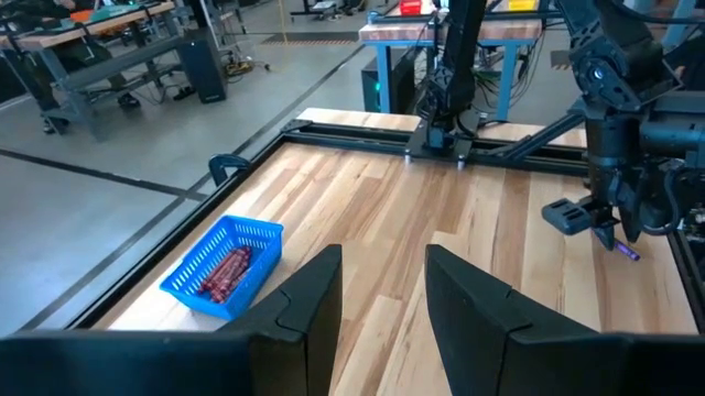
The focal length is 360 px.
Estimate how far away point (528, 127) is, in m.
0.776
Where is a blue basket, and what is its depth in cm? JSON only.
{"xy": [236, 232], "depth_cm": 57.4}
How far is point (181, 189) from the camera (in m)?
2.356
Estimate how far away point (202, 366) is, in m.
0.034
